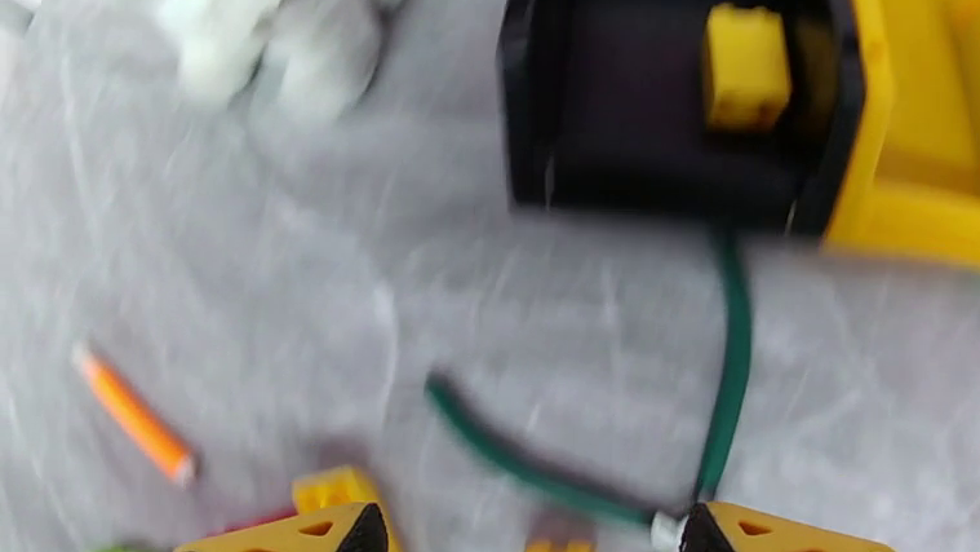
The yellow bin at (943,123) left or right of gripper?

Right

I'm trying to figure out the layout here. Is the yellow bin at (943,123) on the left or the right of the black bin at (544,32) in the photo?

Right

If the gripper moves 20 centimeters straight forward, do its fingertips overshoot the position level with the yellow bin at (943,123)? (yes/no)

Yes

